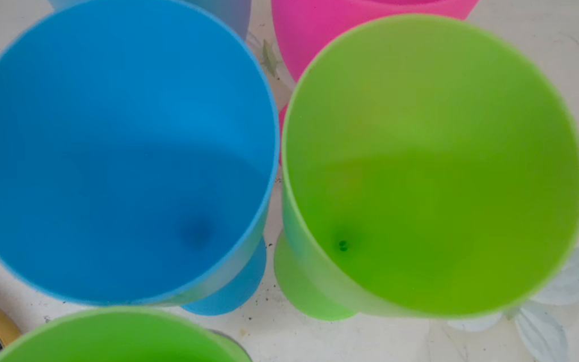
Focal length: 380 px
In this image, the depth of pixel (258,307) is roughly 24.6 cm.
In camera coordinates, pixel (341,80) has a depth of 12.9 cm.
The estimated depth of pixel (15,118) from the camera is 11.0 cm.
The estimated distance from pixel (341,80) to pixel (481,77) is 4.5 cm.
